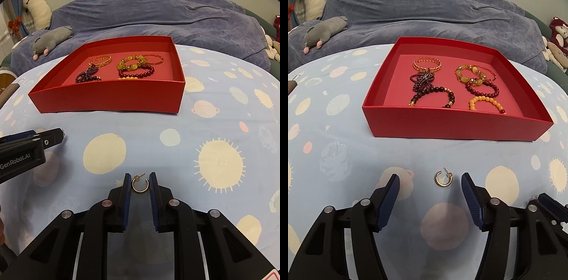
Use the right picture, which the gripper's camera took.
| closest between the open red cardboard box @ (451, 125) and the planet-print blue cloth @ (342, 129) | open red cardboard box |
| the surface at (410, 78) distance from lens (millimeters) | 213 |
| the surface at (522, 198) depth from viewpoint (millimeters) | 126 |
